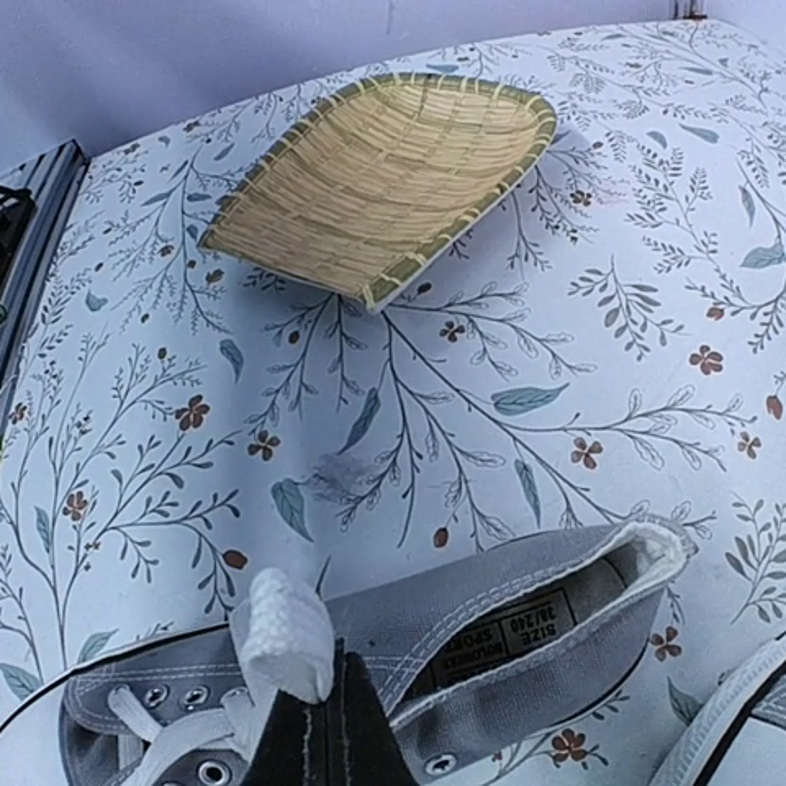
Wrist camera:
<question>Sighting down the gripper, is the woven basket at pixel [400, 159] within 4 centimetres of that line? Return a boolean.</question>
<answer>False</answer>
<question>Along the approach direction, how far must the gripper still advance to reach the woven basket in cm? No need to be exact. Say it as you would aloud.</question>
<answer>Thirty-one centimetres</answer>
